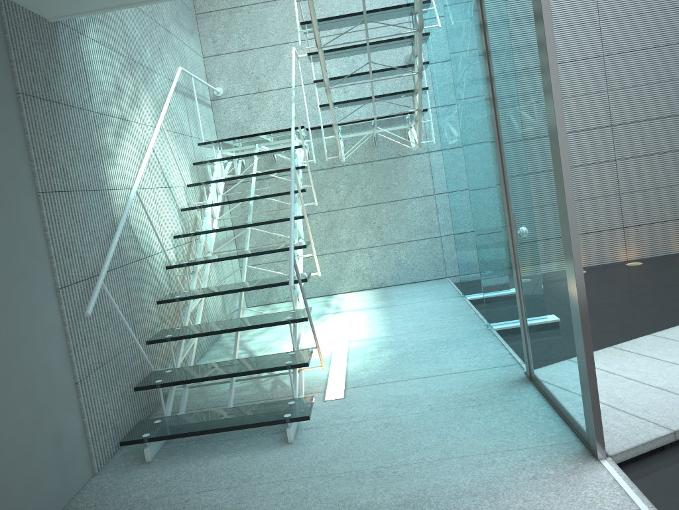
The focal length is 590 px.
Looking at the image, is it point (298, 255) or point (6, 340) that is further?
point (298, 255)

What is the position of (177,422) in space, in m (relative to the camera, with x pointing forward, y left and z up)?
(2.65, 0.73, -0.85)

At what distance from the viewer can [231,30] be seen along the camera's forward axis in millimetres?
5512

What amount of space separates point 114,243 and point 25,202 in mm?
535

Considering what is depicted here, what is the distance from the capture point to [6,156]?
2.24 meters

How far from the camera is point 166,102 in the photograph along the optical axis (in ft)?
12.9

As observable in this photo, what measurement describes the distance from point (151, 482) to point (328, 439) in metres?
0.73

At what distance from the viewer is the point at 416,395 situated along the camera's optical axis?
2.82 m

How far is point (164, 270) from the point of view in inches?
145

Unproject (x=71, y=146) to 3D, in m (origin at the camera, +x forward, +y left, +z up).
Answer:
(2.72, 1.24, 0.41)

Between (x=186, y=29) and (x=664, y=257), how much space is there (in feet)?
15.4

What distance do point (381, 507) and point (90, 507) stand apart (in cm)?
113

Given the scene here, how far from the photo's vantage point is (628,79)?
5252 mm

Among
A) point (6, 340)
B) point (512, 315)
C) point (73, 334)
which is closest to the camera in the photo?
point (6, 340)

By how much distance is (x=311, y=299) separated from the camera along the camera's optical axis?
5.65 metres

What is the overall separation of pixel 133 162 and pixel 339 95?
101 inches

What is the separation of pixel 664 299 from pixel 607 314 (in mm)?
467

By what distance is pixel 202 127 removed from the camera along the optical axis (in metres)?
5.14

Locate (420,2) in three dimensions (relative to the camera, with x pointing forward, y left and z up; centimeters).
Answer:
(339, -47, 134)

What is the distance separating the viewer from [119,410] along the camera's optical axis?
2.80 metres

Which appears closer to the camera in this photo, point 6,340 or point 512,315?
point 6,340

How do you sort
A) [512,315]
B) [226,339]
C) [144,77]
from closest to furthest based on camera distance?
[512,315] < [144,77] < [226,339]

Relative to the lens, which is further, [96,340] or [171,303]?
[171,303]
